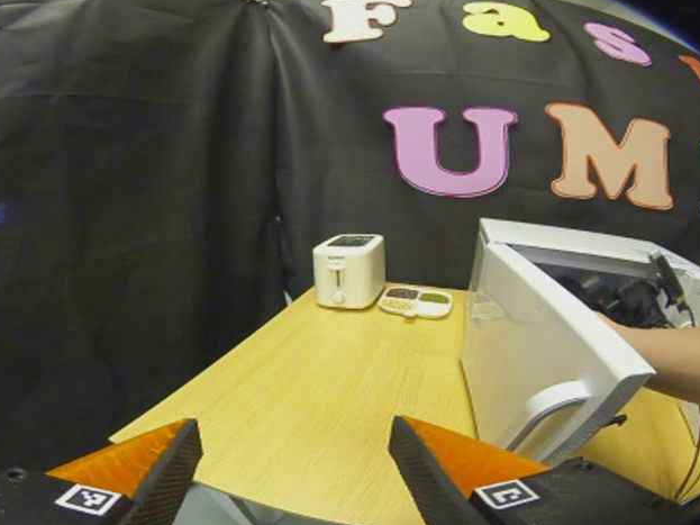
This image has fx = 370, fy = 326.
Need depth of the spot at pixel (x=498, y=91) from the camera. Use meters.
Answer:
Looks like 0.679 m.
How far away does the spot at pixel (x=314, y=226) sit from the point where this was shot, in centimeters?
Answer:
That's 94.3 cm.
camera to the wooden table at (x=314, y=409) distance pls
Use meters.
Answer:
Somewhere near 0.435 m.
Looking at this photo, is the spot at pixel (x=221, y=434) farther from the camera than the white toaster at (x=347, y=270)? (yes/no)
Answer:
No.
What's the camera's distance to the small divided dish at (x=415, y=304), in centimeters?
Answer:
Approximately 79.9 cm.
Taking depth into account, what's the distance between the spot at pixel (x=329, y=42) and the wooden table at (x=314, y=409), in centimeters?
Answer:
About 91.7 cm apart.
